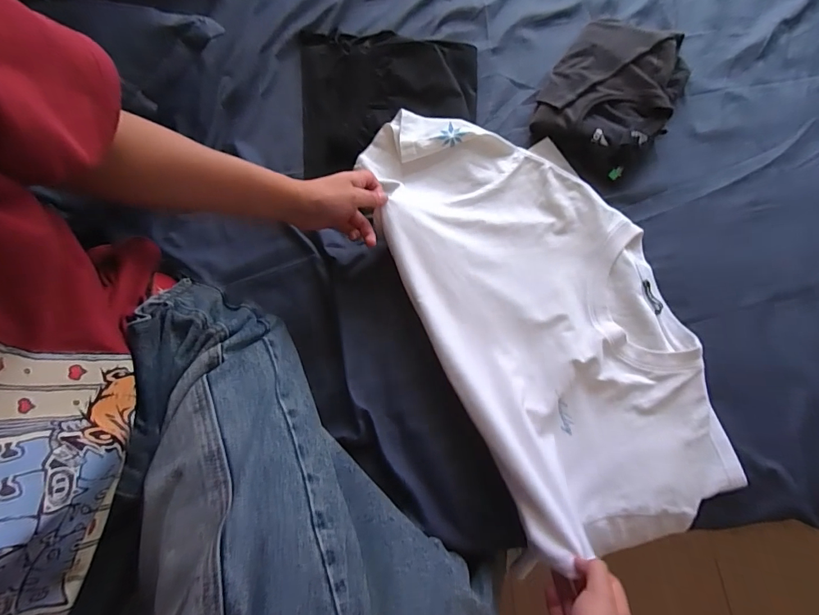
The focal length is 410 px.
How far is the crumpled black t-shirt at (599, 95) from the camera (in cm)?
60.3
